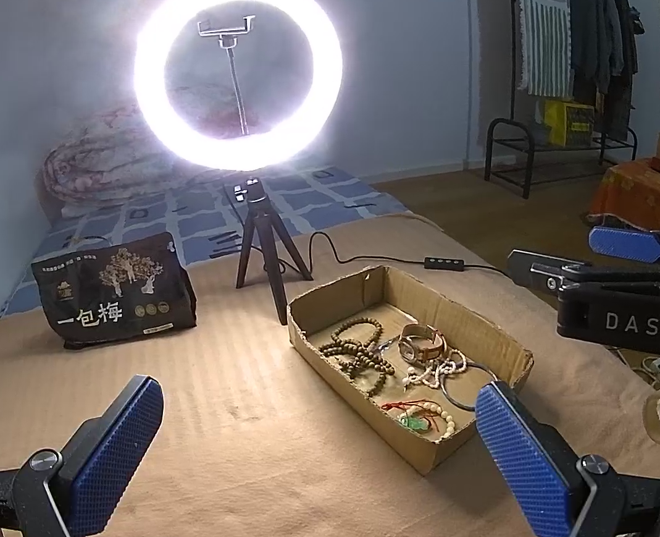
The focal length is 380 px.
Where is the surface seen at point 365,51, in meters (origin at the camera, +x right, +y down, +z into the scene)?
(0.187, -1.097, 1.701)

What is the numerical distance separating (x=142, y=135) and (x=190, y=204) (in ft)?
1.004

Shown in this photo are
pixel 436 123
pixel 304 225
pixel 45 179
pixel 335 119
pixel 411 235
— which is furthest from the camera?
pixel 436 123

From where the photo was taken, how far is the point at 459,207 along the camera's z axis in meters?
1.723

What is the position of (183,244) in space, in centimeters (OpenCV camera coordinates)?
(-32.9, -5.5, 81.2)

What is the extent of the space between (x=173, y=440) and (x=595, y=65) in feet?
8.301

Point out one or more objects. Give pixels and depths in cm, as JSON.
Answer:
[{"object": "black bag", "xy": [117, 291], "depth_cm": 48.8}]

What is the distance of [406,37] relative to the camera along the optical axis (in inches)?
68.14

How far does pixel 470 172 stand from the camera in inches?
86.02

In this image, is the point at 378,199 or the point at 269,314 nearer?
the point at 269,314

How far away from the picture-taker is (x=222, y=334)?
1.713 ft

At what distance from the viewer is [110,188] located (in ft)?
3.507

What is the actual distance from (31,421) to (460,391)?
547 millimetres

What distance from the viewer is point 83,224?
0.999 metres

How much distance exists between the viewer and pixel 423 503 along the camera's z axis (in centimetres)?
29.2

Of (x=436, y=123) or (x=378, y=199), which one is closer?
(x=378, y=199)

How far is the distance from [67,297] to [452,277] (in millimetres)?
610

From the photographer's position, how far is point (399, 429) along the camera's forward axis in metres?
0.311
